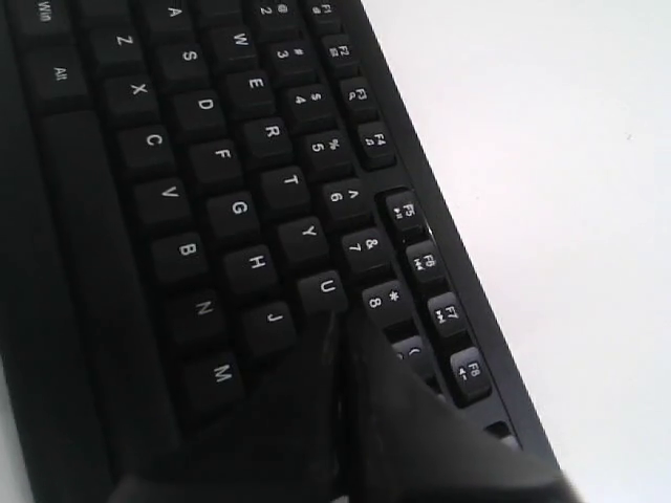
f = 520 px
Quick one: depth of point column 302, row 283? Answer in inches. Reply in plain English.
The range from the camera to point column 302, row 283 is 6.4in.
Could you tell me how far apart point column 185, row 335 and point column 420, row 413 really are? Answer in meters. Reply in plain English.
The estimated distance from point column 420, row 413 to point column 185, row 335 is 0.094m.
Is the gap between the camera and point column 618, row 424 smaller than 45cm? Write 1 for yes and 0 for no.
1
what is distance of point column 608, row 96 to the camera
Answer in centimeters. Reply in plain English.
From the lens, point column 608, row 96 is about 26.7cm away.
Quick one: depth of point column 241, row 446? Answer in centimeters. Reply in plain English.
Point column 241, row 446 is at a depth of 6.1cm.
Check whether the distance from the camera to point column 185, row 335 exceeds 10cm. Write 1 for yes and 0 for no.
1
